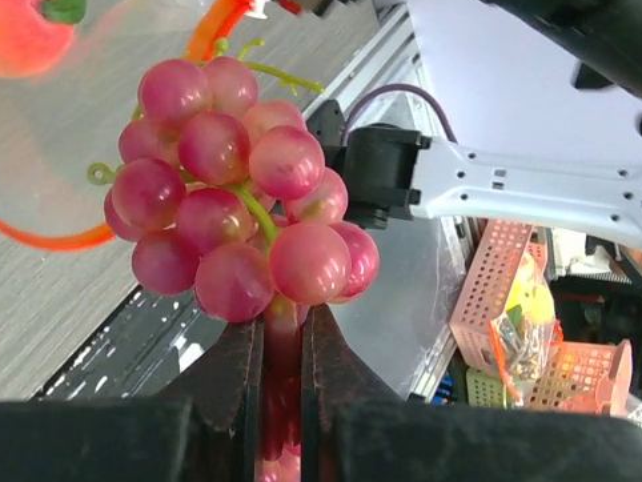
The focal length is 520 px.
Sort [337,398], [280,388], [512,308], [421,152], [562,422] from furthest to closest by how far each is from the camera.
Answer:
[512,308] > [421,152] > [280,388] > [337,398] > [562,422]

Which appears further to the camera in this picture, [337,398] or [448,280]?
[448,280]

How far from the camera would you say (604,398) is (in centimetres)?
105.0

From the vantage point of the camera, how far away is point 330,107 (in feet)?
1.923

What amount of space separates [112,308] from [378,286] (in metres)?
0.414

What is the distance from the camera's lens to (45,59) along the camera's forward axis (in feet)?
0.889

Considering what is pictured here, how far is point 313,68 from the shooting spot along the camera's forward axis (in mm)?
568

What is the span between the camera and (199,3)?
1.426ft

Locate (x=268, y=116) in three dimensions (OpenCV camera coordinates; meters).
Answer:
(-0.013, -0.032, 0.133)

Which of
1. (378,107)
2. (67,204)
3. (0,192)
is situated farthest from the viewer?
(378,107)

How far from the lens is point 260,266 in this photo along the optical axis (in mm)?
118

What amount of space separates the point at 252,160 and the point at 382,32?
1.994 ft

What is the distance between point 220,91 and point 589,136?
69.5cm

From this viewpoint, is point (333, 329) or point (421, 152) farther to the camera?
point (421, 152)

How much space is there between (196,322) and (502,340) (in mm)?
623

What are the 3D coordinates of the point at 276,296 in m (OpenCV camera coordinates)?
(-0.011, 0.013, 0.123)

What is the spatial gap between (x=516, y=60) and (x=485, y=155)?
1.047 feet

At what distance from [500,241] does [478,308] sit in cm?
13.6

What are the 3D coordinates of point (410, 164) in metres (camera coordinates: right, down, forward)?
(0.075, -0.064, 0.447)

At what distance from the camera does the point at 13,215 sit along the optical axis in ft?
1.085

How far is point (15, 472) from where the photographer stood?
0.098ft

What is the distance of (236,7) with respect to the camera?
0.195 metres

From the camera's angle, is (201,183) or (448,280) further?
(448,280)
